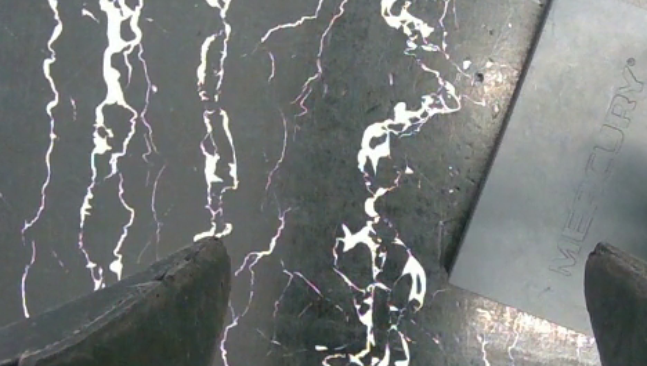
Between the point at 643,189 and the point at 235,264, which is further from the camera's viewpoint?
the point at 235,264

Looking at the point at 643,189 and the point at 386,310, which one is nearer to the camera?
the point at 643,189

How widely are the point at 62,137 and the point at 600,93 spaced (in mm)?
292

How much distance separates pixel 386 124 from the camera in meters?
0.319

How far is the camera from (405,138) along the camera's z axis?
1.040ft

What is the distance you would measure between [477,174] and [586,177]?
0.058 metres

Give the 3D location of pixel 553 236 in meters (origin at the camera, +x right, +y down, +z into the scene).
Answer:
(0.112, 0.026, 0.277)

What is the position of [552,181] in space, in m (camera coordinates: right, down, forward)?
(0.111, -0.001, 0.277)

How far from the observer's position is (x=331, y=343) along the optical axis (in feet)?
1.086

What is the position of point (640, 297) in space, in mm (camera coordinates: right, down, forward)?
(61, 22, 107)

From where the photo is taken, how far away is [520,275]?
28.2 cm

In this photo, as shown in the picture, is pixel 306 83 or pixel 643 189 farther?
pixel 306 83

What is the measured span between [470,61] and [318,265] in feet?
0.450

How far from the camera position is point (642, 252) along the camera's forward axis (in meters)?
0.268

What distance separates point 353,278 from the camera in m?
0.327

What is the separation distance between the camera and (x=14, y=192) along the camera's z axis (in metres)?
0.370

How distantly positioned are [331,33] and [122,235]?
0.534ft

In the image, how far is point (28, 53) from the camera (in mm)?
364

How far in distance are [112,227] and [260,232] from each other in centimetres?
8.6

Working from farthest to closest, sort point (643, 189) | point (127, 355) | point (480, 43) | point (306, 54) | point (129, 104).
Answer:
point (129, 104)
point (306, 54)
point (480, 43)
point (643, 189)
point (127, 355)

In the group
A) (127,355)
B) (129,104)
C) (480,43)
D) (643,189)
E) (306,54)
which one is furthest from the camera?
(129,104)

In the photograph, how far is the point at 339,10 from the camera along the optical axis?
0.322m

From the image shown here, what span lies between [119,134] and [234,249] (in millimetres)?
91
